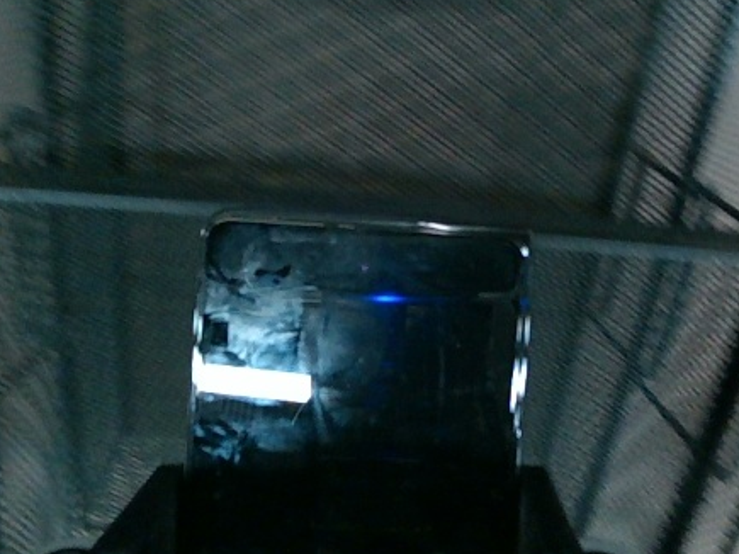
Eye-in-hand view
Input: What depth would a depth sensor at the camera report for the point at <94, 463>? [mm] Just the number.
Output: 330
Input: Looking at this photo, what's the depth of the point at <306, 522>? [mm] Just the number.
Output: 147
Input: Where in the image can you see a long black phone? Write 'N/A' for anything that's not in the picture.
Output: <359, 422>
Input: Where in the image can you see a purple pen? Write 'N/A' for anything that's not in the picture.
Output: N/A
